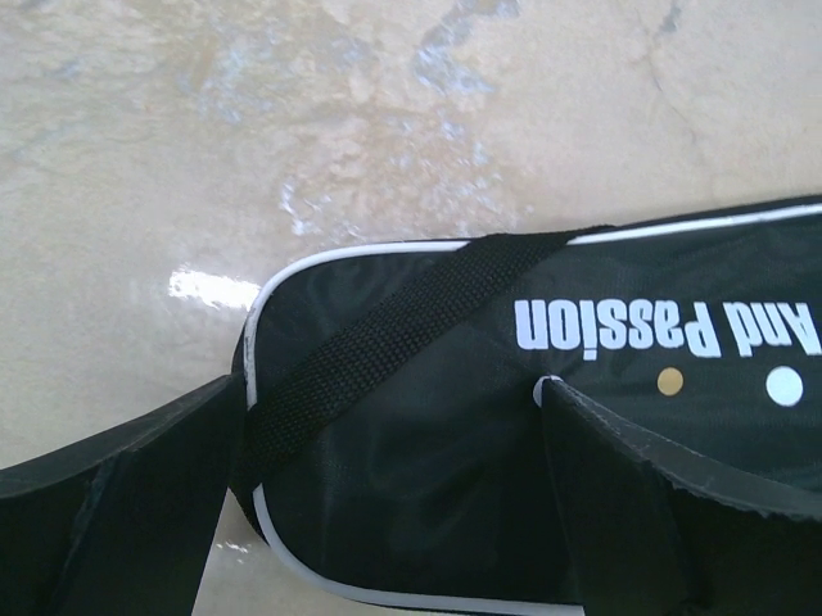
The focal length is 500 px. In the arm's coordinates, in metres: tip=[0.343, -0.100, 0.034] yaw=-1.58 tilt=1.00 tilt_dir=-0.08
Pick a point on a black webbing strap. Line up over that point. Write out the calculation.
Black webbing strap: pixel (369, 349)
Spot straight below the gripper: (390, 394)
Gap right in the image ≈ -0.007 m
Gap up in the image ≈ 0.014 m
Image right, in the arm's axes = (cos(yaw), sin(yaw)) = (cos(-1.58), sin(-1.58)) = (-0.009, -1.000)
Image up, in the arm's axes = (-sin(yaw), cos(yaw)) = (1.000, -0.009)
Move = gap right × image right + gap up × image up = -0.007 × (-0.009, -1.000) + 0.014 × (1.000, -0.009) = (0.014, 0.007) m
New position = tip + move = (0.343, -0.100) + (0.014, 0.007) = (0.357, -0.093) m
Distance to move = √(0.014² + 0.007²) = 0.016 m
Lined up already (within 0.02 m)? 0.016 < 0.02, so yes
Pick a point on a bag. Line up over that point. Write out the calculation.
Bag: pixel (403, 475)
Spot straight below the gripper: (390, 394)
Gap right in the image ≈ 0.004 m
Gap up in the image ≈ -0.024 m
Image right, in the arm's axes = (cos(yaw), sin(yaw)) = (cos(-1.58), sin(-1.58)) = (-0.009, -1.000)
Image up, in the arm's axes = (-sin(yaw), cos(yaw)) = (1.000, -0.009)
Move = gap right × image right + gap up × image up = 0.004 × (-0.009, -1.000) + (-0.024) × (1.000, -0.009) = (-0.024, -0.004) m
New position = tip + move = (0.343, -0.100) + (-0.024, -0.004) = (0.319, -0.104) m
Distance to move = √((-0.024)² + (-0.004)²) = 0.024 m
Lined up already (within 0.02 m)? 0.024 ≥ 0.02, so no
